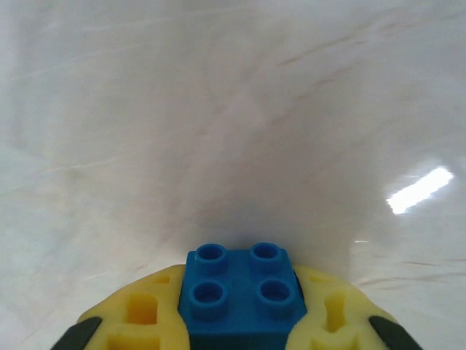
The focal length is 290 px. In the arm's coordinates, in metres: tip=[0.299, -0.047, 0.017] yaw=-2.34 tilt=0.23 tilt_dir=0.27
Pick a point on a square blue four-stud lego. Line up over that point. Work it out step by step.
Square blue four-stud lego: at (244, 295)
Where the gripper would land: (238, 270)
Error right in the image ≈ 0.005 m
Error up in the image ≈ 0.011 m (measured in the arm's xy plane; from this camera angle, the point appears below the landing spot)
Image right, in the arm's axes = (cos(yaw), sin(yaw)) = (cos(-2.34), sin(-2.34)) = (-0.696, -0.718)
Image up, in the arm's axes = (-sin(yaw), cos(yaw)) = (0.718, -0.696)
Move = error right × image right + error up × image up = 0.005 × (-0.696, -0.718) + 0.011 × (0.718, -0.696) = (0.004, -0.011) m
Goal = tip + move = (0.299, -0.047) + (0.004, -0.011) = (0.303, -0.058) m
Distance to move = √(0.004² + (-0.011)²) = 0.012 m
Lined up to begin with (within 0.02 m)? 0.012 < 0.02, so yes
